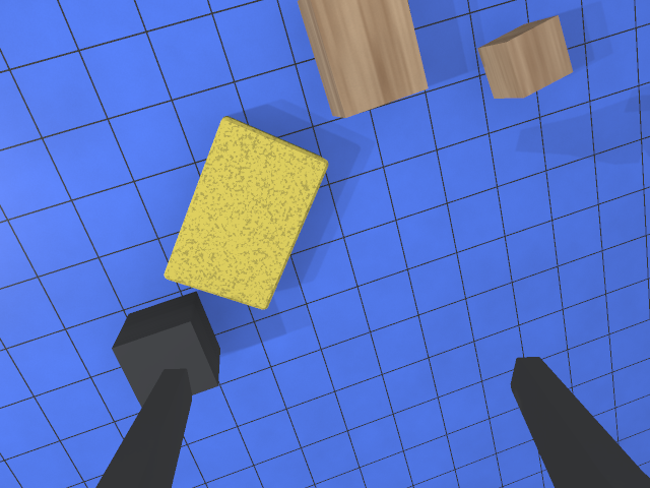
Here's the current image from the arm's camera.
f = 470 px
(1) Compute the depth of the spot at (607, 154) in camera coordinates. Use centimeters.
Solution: 34.5
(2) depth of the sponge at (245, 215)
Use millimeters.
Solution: 282
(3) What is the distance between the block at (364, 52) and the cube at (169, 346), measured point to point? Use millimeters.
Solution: 200
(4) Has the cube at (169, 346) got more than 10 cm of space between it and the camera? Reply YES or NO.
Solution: YES.
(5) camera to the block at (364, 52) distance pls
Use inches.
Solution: 10.1
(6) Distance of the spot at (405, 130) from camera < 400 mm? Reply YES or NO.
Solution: YES.
